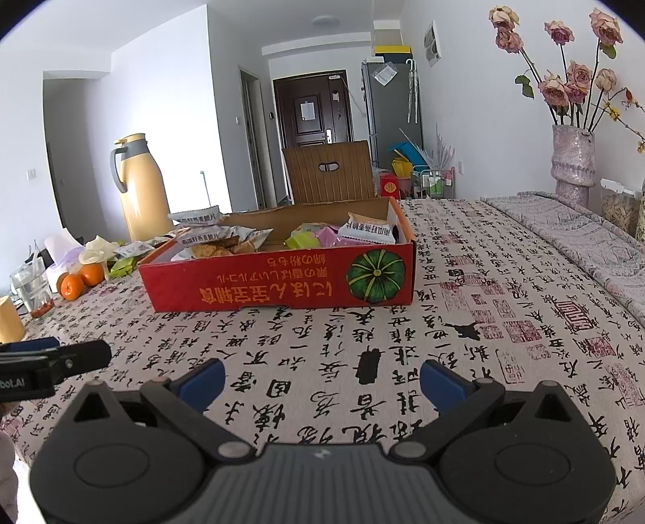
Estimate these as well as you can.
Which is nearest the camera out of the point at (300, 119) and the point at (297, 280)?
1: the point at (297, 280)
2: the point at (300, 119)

1

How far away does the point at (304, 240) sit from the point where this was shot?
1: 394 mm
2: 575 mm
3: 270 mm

1

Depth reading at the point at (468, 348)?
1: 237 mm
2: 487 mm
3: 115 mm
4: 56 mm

1

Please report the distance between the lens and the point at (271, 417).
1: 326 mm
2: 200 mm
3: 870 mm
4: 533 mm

2

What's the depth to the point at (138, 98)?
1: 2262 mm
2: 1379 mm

1

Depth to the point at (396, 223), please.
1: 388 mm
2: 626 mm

1

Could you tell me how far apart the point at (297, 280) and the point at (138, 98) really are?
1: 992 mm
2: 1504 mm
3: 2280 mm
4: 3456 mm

4

